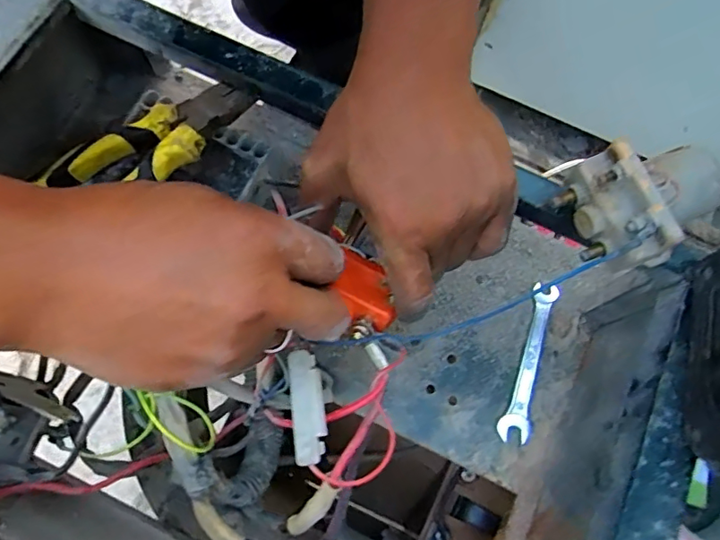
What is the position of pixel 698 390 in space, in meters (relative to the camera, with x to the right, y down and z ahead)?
(0.162, 0.058, 0.241)

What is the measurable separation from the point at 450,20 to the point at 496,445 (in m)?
0.28

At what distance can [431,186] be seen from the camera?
24.8cm

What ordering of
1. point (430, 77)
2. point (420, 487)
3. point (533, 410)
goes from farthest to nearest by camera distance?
point (420, 487)
point (533, 410)
point (430, 77)

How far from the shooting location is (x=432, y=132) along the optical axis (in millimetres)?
244

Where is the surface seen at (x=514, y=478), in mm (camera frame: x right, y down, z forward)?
(109, 146, 364)

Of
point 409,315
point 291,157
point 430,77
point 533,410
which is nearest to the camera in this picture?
point 430,77

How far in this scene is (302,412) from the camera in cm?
26.3

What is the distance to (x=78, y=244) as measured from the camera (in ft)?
0.63

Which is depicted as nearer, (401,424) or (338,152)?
(338,152)

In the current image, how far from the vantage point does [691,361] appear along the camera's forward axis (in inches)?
9.92

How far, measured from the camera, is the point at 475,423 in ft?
1.23

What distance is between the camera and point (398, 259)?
0.844 ft

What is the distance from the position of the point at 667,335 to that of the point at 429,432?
0.17 metres

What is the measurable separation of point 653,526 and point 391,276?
168 millimetres

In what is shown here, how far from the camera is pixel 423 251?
25.6cm

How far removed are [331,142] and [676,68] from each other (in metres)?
0.95

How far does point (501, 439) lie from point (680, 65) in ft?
2.91

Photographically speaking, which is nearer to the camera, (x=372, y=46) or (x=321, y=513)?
(x=372, y=46)

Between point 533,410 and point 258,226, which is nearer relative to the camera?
point 258,226

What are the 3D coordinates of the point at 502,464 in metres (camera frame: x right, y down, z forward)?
(0.101, 0.137, 0.366)

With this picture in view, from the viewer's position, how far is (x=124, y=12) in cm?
31.6

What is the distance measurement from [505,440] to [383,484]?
0.25 m
